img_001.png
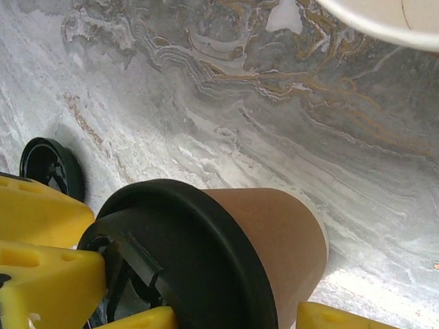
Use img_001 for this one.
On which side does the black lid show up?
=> left
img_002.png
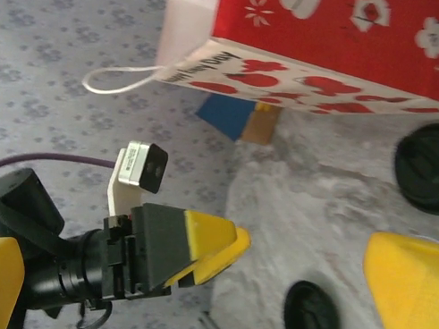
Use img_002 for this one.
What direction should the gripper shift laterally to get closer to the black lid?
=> right
